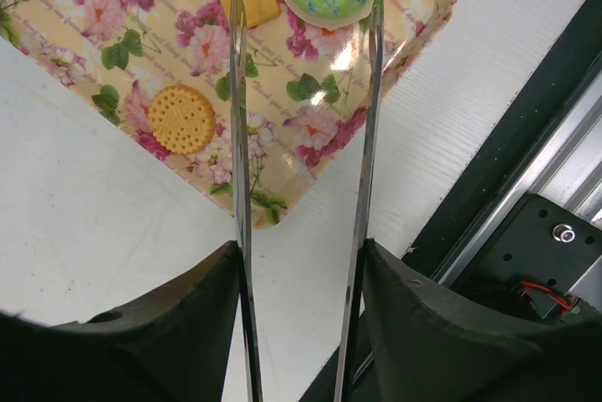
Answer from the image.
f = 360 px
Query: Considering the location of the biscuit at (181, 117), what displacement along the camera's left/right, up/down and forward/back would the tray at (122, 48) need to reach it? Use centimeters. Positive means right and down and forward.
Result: [+4.4, +5.1, -0.2]
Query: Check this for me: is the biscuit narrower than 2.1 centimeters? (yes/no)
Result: no
